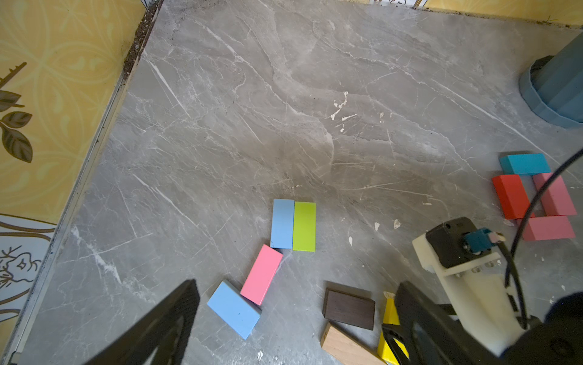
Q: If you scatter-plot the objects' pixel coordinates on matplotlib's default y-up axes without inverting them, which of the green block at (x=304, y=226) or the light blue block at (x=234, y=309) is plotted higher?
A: The light blue block.
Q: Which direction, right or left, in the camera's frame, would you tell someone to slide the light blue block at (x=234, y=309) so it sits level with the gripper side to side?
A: Right.
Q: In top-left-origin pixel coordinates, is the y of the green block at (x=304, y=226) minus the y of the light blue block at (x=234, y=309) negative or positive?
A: Negative.
